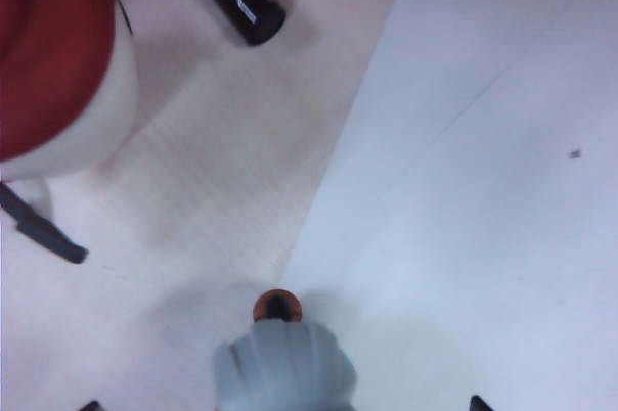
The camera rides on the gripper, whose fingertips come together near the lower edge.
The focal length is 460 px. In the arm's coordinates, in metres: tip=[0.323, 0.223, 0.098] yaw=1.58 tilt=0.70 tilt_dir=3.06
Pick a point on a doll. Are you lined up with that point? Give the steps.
Doll: at (287, 399)
Spot straight below the gripper: (290, 398)
Error right in the picture ~ -0.001 m
Error up in the picture ~ 0.000 m
Picture right, in the arm's axes = (cos(yaw), sin(yaw)) = (cos(1.58), sin(1.58)) = (-0.009, 1.000)
Picture up, in the arm's axes = (-sin(yaw), cos(yaw)) = (-1.000, -0.009)
Move = error right * picture right + error up * picture up = -0.001 * (-0.009, 1.000) + 0.000 * (-1.000, -0.009) = (0.000, -0.001) m
Target = tip + move = (0.323, 0.223) + (0.000, -0.001) = (0.323, 0.222) m
Distance to move = sqrt(0.000**2 + (-0.001)**2) = 0.001 m
Lined up (within 0.02 m)? 0.001 < 0.02, so yes
